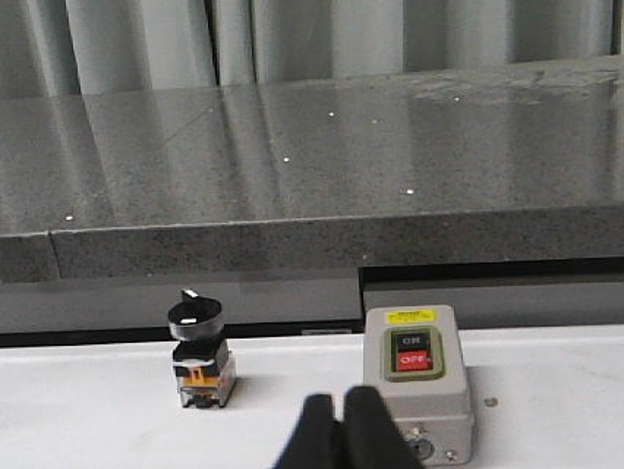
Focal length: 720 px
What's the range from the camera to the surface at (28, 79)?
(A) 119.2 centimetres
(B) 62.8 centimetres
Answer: (A) 119.2 centimetres
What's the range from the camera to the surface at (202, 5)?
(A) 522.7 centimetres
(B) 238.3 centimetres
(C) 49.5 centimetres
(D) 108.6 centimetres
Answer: (D) 108.6 centimetres
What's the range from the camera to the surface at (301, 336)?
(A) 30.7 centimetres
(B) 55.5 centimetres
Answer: (B) 55.5 centimetres
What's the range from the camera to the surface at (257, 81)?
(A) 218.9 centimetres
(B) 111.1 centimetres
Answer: (B) 111.1 centimetres
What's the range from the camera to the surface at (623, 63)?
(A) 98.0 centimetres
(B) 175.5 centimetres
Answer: (A) 98.0 centimetres
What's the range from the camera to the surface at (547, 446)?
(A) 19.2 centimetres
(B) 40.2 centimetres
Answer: (B) 40.2 centimetres
